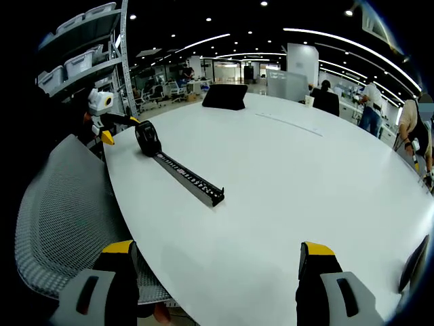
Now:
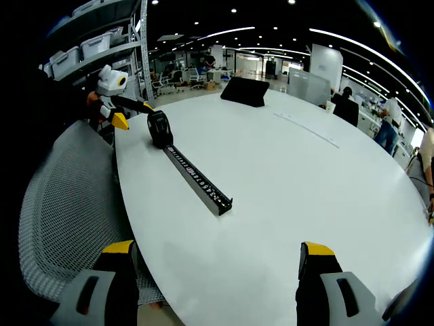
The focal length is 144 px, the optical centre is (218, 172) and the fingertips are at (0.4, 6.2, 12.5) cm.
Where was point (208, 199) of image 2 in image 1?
[201, 193]
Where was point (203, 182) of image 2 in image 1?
[194, 179]
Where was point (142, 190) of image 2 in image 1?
[136, 194]
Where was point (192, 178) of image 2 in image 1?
[184, 177]
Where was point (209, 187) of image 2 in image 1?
[200, 182]
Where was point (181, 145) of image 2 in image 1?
[169, 151]
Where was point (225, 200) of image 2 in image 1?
[217, 191]
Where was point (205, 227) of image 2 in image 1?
[201, 219]
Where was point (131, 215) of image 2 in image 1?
[128, 217]
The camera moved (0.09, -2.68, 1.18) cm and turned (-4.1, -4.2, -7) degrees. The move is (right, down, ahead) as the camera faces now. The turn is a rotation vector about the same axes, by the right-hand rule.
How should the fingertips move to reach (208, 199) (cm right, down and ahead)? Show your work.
Same point in image 1: (201, 193)
Lens distortion: small
Corrected for the turn = (201, 193) rotated by (4.1, 4.2, 7) degrees = (210, 181)
Shift in y = 181 - 199 = -18 px
Pixels from centre = 181 - 172 = 9 px
Depth = (focal length × move down - pixels from centre × move ahead) / shift = (144 × (-2.68) - 9 × 1.18) / (-18) = (-385.92 - 10.62) / (-18) = -396.54 / (-18) = 22.0 cm
Right of the camera = (x - centre x) × depth / focal length = (208 - 218) × 22.0 / 144 = -1.5 cm
Down from the camera = (y - centre y) × depth / focal length = (199 - 172) × 22.0 / 144 = 4.1 cm
Offset = (right, down, depth) - fingertips = (-1.5, 4.1, 22.0) - (0.4, 6.2, 12.5) = (-1.9, -2.1, 9.5) cm
Would closing now pinch that exact spot? no
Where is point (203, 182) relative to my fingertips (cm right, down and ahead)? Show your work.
Same point in image 1: (194, 179)
Lens distortion: small
Corrected for the turn = (194, 179) rotated by (4.1, 4.2, 7) degrees = (205, 166)
Shift in y = 166 - 182 = -16 px
Pixels from centre = 166 - 172 = -6 px
Depth = (focal length × move down - pixels from centre × move ahead) / shift = (144 × (-2.68) - (-6) × 1.18) / (-16) = (-385.92 - (-7.08)) / (-16) = -378.84 / (-16) = 23.7 cm
Right of the camera = (x - centre x) × depth / focal length = (203 - 218) × 23.7 / 144 = -2.5 cm
Down from the camera = (y - centre y) × depth / focal length = (182 - 172) × 23.7 / 144 = 1.6 cm
Offset = (right, down, depth) - fingertips = (-2.5, 1.6, 23.7) - (0.4, 6.2, 12.5) = (-2.9, -4.6, 11.2) cm
Would closing now pinch that exact spot? no
